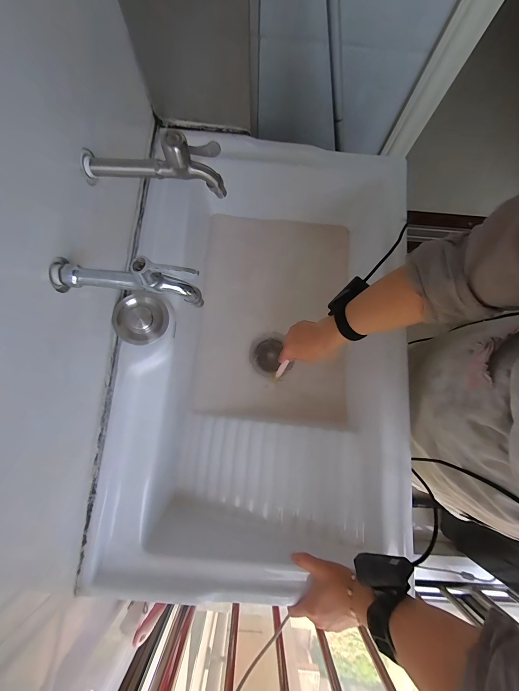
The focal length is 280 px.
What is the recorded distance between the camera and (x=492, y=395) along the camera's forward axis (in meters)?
0.342

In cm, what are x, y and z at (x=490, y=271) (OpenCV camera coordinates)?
(19.8, -6.3, 24.1)

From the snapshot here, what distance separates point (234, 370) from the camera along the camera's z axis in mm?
645

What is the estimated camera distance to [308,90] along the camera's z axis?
2.316ft

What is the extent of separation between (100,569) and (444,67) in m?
1.230

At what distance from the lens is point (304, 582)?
0.441 metres

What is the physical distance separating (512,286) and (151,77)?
108.1cm

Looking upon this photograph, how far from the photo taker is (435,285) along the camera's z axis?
288 mm

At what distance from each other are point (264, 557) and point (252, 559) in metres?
0.020

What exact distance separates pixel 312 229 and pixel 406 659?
755mm

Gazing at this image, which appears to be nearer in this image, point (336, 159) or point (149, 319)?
point (149, 319)

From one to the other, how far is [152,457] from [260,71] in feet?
3.006

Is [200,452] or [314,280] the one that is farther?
[314,280]

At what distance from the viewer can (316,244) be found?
725 millimetres

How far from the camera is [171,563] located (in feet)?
1.450

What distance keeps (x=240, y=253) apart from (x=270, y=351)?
25.7 cm

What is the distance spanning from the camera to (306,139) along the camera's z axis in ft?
2.728

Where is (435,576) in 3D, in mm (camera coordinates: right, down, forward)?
(619, 816, 991)

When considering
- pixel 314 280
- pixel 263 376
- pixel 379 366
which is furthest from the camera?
pixel 314 280

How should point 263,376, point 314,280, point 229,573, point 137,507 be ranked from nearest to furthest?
point 229,573 < point 137,507 < point 263,376 < point 314,280

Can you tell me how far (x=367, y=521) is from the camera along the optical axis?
0.503 metres

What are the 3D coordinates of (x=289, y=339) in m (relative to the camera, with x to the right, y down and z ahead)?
(0.057, -0.012, 0.537)

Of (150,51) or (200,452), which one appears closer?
(200,452)
